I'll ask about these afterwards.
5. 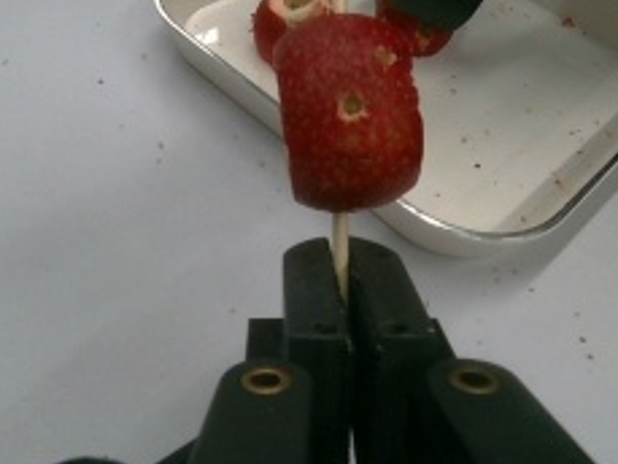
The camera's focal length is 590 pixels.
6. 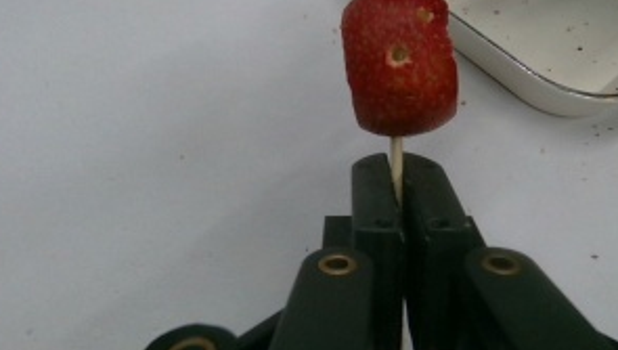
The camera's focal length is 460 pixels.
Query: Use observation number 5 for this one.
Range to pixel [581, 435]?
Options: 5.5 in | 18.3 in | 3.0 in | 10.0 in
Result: 5.5 in
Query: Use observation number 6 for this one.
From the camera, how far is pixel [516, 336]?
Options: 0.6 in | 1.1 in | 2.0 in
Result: 2.0 in
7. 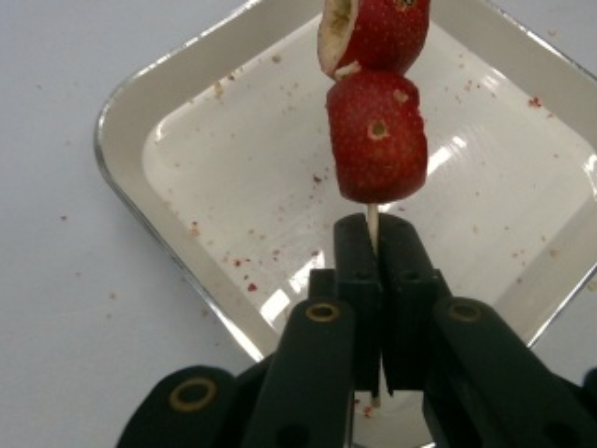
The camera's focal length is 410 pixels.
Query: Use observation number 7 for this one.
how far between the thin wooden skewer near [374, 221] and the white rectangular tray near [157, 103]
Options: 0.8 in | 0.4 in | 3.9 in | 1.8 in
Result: 3.9 in
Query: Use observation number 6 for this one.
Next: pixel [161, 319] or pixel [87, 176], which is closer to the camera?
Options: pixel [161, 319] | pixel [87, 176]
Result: pixel [161, 319]
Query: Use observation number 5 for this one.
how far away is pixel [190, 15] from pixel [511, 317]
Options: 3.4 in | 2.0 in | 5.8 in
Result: 5.8 in
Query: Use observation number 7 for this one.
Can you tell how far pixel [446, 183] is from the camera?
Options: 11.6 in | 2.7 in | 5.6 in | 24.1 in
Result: 5.6 in
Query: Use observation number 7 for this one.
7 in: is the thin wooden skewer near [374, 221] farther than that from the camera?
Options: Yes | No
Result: No
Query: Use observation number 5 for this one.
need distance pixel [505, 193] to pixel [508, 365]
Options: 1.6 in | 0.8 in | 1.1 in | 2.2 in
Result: 2.2 in
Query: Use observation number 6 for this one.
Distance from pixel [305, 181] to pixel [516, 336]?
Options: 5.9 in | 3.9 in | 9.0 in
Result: 3.9 in
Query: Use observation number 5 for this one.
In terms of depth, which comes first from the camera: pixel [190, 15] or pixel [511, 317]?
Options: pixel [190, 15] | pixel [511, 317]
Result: pixel [511, 317]
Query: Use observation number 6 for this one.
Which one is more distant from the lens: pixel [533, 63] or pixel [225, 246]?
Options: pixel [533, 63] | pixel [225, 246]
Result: pixel [533, 63]
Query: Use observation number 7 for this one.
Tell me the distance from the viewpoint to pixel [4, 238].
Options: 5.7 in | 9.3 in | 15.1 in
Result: 5.7 in
